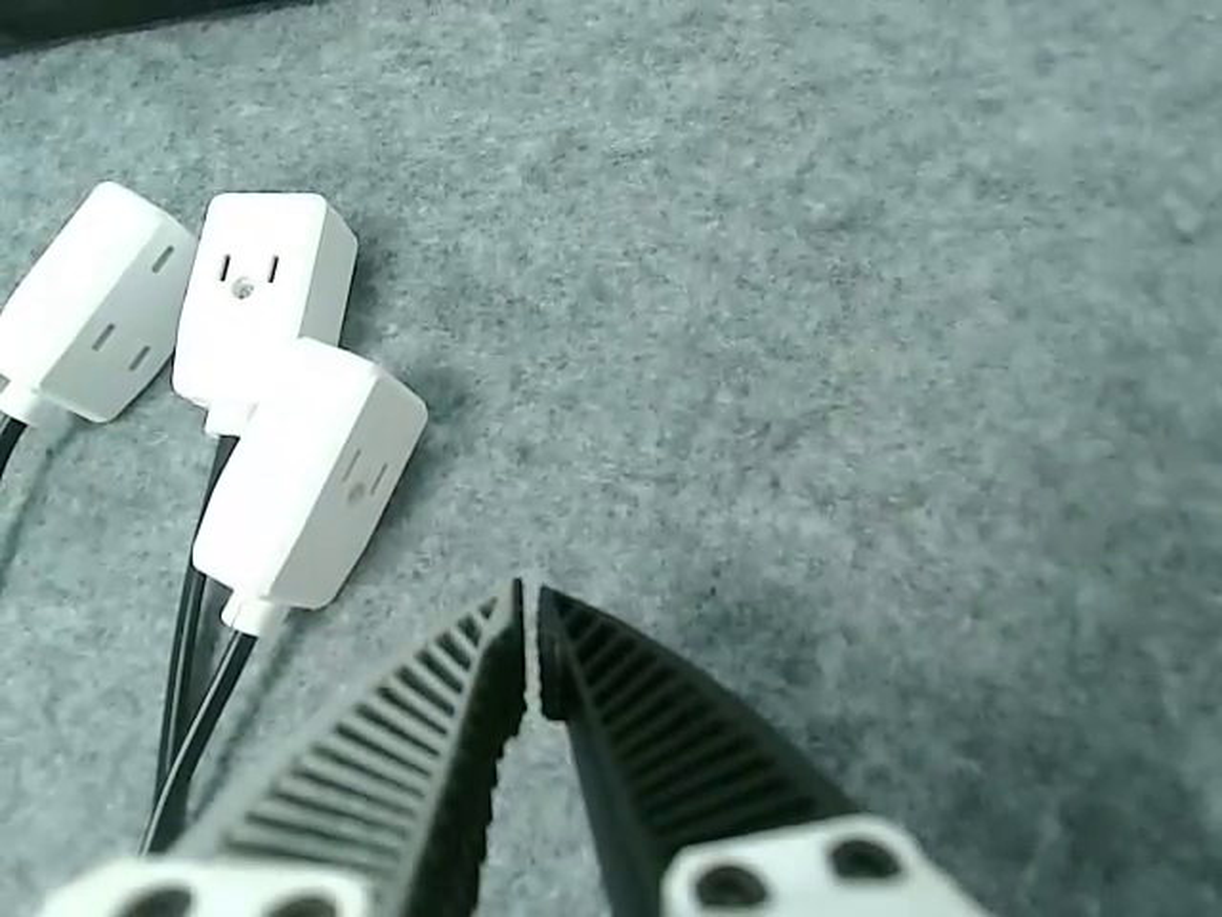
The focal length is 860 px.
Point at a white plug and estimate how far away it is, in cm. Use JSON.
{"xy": [316, 467], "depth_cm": 16.1}
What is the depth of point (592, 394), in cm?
18.9
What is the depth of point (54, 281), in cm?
18.8
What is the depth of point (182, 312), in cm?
19.1
